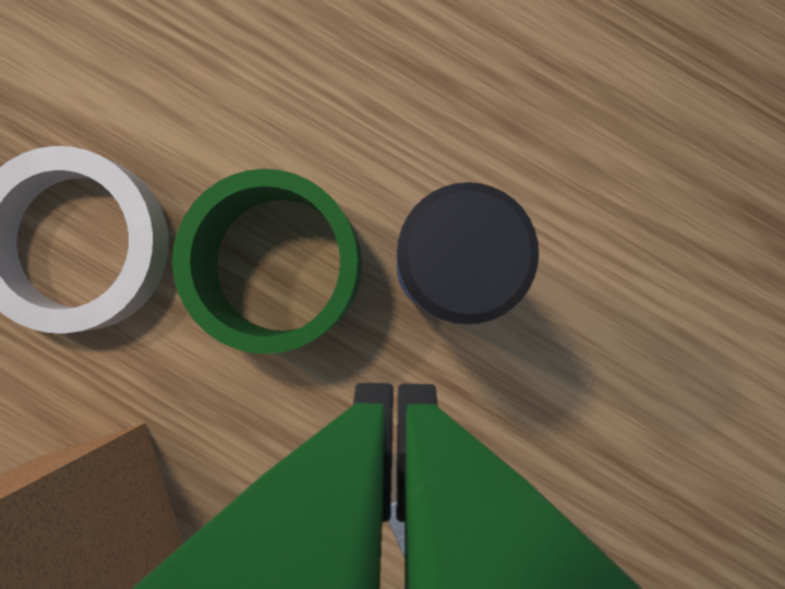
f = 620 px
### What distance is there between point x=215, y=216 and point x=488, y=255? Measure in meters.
0.17

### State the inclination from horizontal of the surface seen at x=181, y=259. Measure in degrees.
0

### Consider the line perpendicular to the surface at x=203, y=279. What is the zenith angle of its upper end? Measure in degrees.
90

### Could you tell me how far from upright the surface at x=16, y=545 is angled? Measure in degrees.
0

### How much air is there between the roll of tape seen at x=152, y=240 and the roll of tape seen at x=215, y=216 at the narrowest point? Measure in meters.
0.02

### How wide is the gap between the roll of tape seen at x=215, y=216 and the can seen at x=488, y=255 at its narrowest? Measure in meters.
0.02

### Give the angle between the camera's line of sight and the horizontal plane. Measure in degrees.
90

